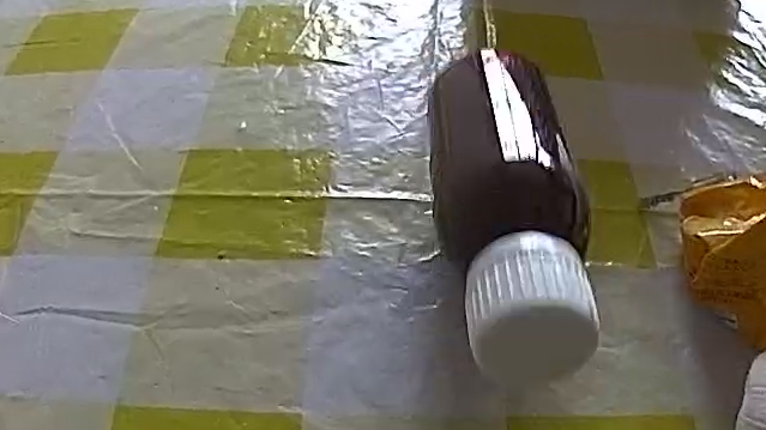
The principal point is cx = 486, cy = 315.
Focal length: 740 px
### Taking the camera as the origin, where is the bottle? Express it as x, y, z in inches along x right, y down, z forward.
(0.1, -1.1, 7.4)

